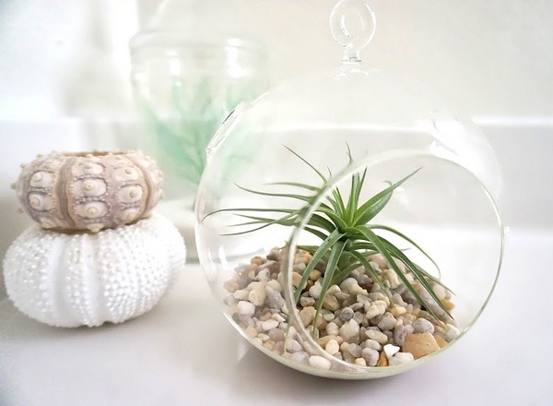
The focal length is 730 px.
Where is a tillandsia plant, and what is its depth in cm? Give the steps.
Location: (344, 235)
Opposite edges: (239, 185), (447, 289)
Apparent size = sqrt((447 - 239)**2 + (289 - 185)**2) = 233 px
Real size ~ 7.8 cm
Depth = focal length * real size / apparent size = 730 * 7.8 / 233 = 24.4 cm
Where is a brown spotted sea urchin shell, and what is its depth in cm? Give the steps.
Location: (89, 189)
Opposite edges: (17, 193), (159, 185)
Apparent size = sqrt((159 - 17)**2 + (193 - 185)**2) = 142 px
Real size ~ 5.2 cm
Depth = focal length * real size / apparent size = 730 * 5.2 / 142 = 26.7 cm
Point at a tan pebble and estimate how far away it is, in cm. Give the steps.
Location: (420, 344)
Opposite edges: (403, 345), (439, 345)
Apparent size = 439 - 403 = 36 px
Real size ~ 1.1 cm
Depth = focal length * real size / apparent size = 730 * 1.1 / 36 = 22.3 cm
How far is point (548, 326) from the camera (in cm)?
28.4
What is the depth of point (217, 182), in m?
0.267
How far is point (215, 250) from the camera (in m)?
0.264
